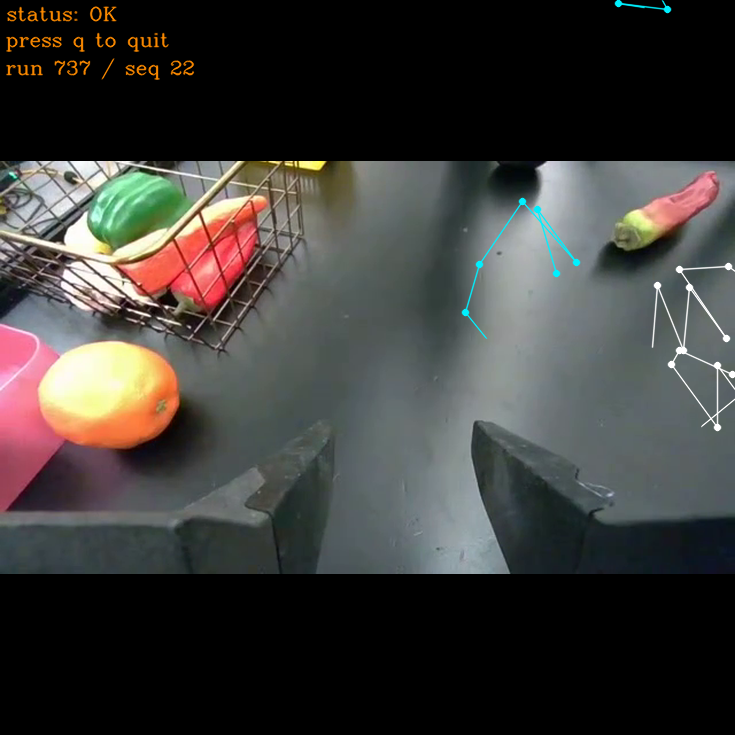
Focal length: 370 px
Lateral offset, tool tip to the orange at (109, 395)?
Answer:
166 mm to the left
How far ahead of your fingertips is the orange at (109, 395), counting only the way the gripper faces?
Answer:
About 105 mm
